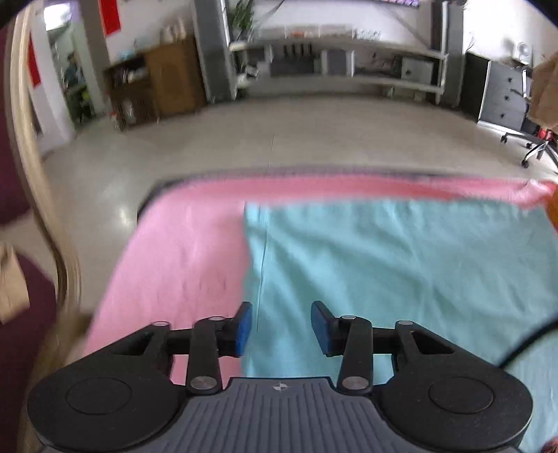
- Work out how far the pink cloth seen at (181, 251) is from the camera's viewpoint. Give it in cm.
- 23.8 centimetres
- What's the distance from my viewpoint to the teal garment seen at (401, 279) (cm)?
- 19.1 centimetres
- Is pixel (492, 326) nearer to the point the photo was taken from than pixel (329, 345)?
- no
- Which is closer: pixel (341, 113), pixel (256, 285)?
- pixel (256, 285)
- Tell me which of pixel (111, 184) and pixel (161, 83) sits nearer to the lens.
- pixel (111, 184)
